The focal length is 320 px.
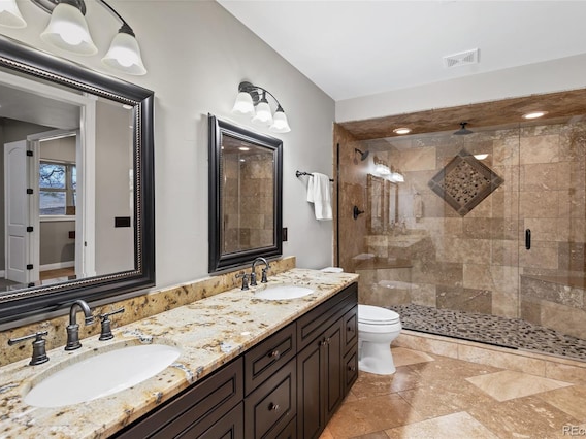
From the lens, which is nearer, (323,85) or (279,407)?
(279,407)

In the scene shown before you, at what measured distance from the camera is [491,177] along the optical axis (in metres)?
3.59

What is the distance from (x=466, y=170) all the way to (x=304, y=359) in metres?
3.19

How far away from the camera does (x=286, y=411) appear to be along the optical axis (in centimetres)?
139

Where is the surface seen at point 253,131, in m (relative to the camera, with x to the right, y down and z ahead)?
(-0.26, -0.58, 2.07)

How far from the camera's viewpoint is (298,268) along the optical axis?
2638mm

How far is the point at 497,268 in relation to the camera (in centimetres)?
356

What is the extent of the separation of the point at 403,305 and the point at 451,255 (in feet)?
2.75

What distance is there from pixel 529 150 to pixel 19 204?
4.23m

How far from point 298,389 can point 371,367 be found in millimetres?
1311

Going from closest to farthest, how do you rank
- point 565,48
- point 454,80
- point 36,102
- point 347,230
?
1. point 36,102
2. point 565,48
3. point 454,80
4. point 347,230

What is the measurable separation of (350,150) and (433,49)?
4.66 ft

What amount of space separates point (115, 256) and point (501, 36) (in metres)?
2.70

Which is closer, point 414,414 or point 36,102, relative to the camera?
point 36,102

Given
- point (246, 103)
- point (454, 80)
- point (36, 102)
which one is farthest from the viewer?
point (454, 80)

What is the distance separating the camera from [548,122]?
318 centimetres

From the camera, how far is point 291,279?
2163mm

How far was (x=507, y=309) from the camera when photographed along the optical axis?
347 centimetres

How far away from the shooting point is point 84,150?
3.95 ft

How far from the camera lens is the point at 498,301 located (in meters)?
3.53

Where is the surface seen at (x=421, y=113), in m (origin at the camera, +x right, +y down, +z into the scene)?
(1.22, -1.00, 2.97)

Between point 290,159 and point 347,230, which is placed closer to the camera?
point 290,159

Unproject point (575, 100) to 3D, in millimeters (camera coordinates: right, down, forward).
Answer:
(2319, -979, 2552)
